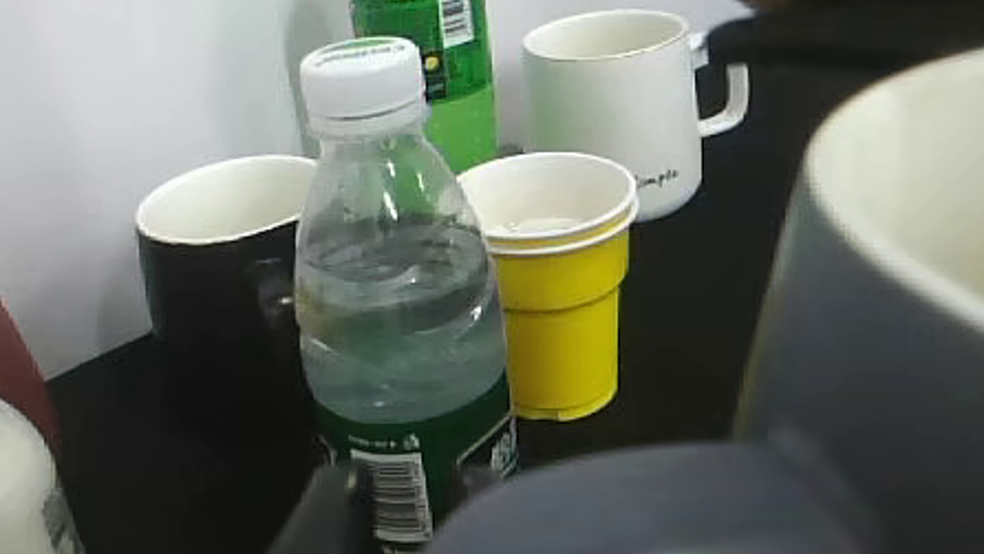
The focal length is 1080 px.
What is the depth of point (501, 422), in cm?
30.8
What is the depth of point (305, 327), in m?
0.298
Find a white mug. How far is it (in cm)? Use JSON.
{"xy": [612, 93], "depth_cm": 53.1}
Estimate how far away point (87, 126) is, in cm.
47.9
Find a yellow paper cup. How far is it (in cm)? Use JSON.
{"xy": [552, 210], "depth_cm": 43.2}
